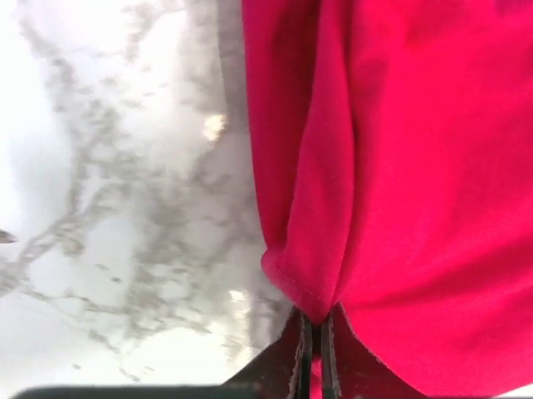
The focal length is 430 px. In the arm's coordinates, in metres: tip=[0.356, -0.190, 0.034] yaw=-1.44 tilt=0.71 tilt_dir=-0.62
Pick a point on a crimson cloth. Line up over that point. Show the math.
Crimson cloth: pixel (462, 145)
Spot straight below the gripper: (289, 286)
Error right in the image ≈ 0.061 m
Error up in the image ≈ 0.051 m
Image right, in the arm's axes = (cos(yaw), sin(yaw)) = (cos(-1.44), sin(-1.44)) = (0.130, -0.991)
Image up, in the arm's axes = (-sin(yaw), cos(yaw)) = (0.991, 0.130)
Move = error right × image right + error up × image up = 0.061 × (0.130, -0.991) + 0.051 × (0.991, 0.130) = (0.058, -0.054) m
Target = tip + move = (0.356, -0.190) + (0.058, -0.054) = (0.414, -0.244) m
Length of the move = √(0.058² + (-0.054)²) = 0.079 m
Already lined up (within 0.02 m)? 0.079 ≥ 0.02, so no
